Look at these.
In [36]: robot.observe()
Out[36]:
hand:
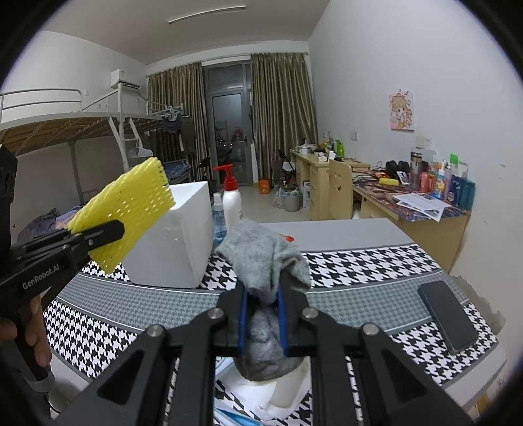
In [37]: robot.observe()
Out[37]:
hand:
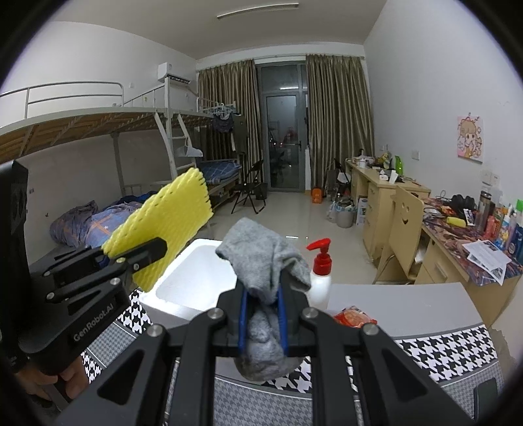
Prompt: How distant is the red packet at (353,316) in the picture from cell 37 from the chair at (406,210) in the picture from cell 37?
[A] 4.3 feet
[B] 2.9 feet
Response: [B] 2.9 feet

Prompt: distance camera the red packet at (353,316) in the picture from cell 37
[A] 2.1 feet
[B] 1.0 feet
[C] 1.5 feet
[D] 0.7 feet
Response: [B] 1.0 feet

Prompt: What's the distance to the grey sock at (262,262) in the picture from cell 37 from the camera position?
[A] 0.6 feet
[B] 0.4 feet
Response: [B] 0.4 feet

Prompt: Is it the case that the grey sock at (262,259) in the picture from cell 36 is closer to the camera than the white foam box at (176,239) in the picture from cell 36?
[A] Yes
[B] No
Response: [A] Yes

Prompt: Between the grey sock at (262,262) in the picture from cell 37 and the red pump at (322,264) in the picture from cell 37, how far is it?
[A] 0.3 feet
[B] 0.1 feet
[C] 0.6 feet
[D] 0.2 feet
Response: [C] 0.6 feet

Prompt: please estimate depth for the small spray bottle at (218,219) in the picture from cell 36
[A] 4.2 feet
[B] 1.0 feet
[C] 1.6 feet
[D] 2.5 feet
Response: [C] 1.6 feet

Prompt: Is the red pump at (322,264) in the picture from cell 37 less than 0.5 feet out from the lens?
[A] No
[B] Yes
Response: [A] No

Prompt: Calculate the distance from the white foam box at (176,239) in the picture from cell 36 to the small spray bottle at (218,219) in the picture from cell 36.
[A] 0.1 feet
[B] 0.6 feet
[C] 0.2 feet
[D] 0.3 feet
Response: [B] 0.6 feet

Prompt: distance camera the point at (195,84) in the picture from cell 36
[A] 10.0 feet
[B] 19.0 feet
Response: [A] 10.0 feet

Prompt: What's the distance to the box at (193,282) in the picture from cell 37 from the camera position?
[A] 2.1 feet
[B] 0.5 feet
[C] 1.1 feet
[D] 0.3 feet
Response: [C] 1.1 feet

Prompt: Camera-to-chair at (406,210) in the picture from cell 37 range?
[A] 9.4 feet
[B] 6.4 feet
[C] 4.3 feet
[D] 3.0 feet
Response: [D] 3.0 feet

